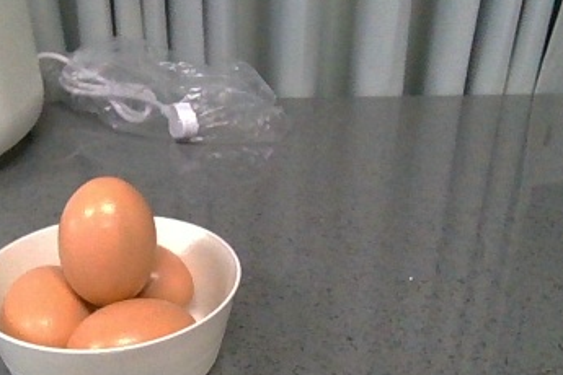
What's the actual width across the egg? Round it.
4 centimetres.

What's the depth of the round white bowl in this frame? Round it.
25 centimetres.

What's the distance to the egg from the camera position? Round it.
27 centimetres.

